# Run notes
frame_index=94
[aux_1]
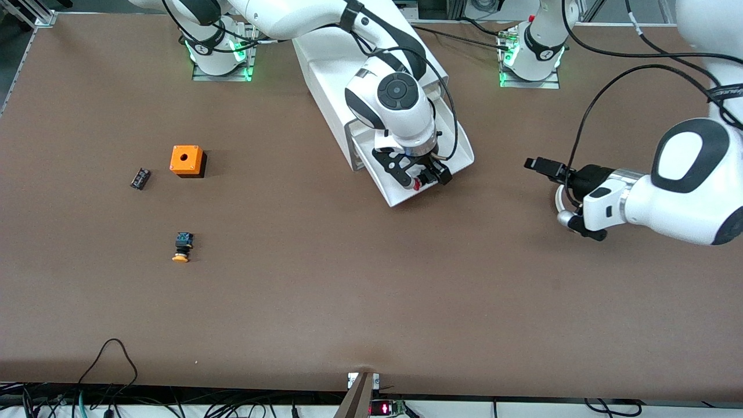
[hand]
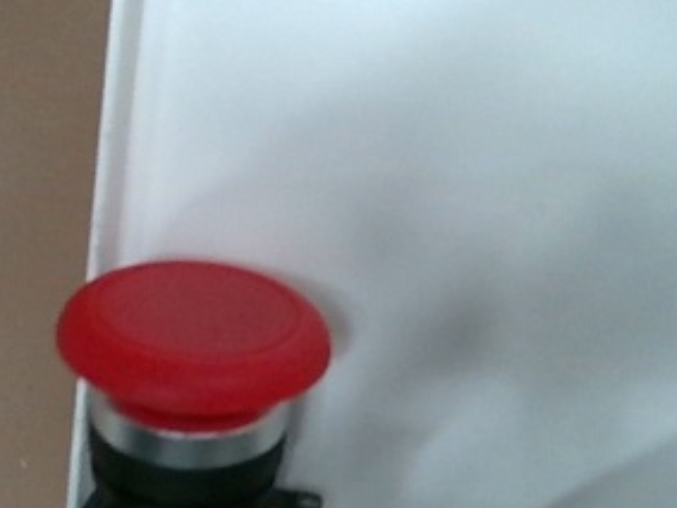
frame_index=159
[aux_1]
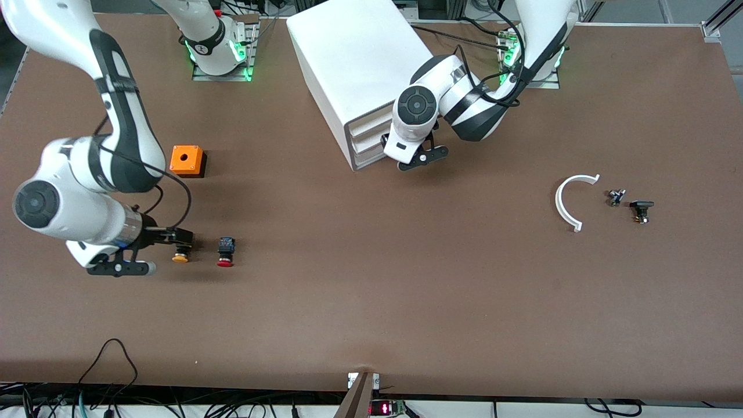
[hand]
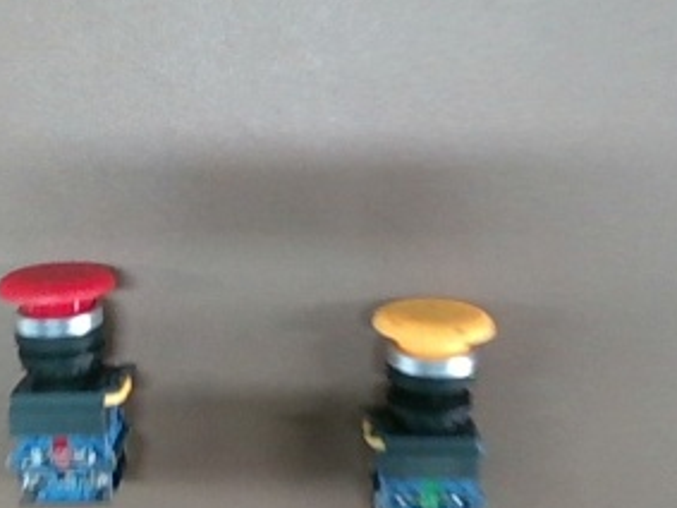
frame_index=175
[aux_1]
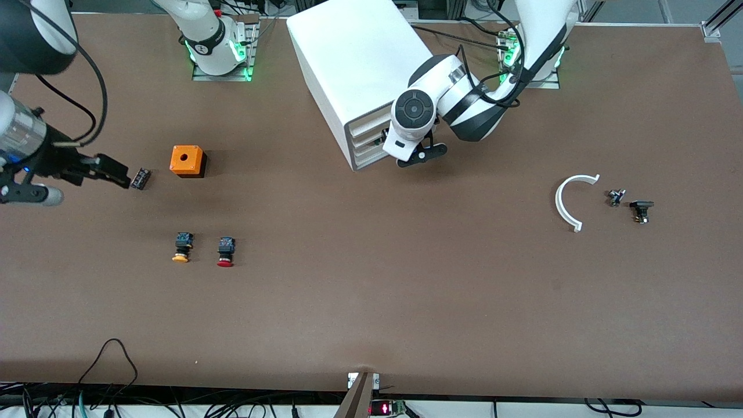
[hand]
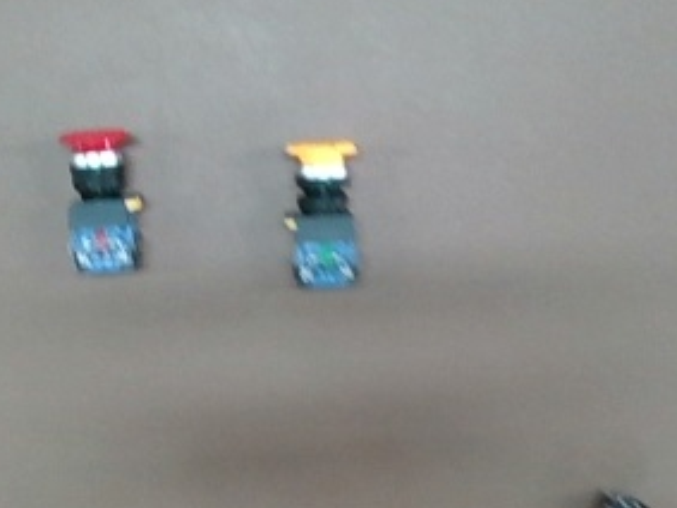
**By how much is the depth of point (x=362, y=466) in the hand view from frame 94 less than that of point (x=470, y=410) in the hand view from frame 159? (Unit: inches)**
3.7 inches

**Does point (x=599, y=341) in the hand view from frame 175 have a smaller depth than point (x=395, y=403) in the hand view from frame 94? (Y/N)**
N

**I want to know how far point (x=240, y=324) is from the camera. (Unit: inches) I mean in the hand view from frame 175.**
21.4 inches

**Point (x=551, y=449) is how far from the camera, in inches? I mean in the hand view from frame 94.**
9.1 inches

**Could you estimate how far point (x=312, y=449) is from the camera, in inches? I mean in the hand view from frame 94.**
9.4 inches

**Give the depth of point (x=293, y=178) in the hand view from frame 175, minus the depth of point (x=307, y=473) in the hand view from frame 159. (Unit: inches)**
7.9 inches

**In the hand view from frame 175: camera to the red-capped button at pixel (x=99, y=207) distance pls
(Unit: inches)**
19.9 inches

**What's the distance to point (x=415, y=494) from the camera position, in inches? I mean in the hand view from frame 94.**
9.4 inches

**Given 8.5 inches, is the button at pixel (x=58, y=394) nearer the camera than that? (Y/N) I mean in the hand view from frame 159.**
N

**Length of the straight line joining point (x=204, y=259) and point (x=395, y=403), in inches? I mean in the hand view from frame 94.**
2.3 inches

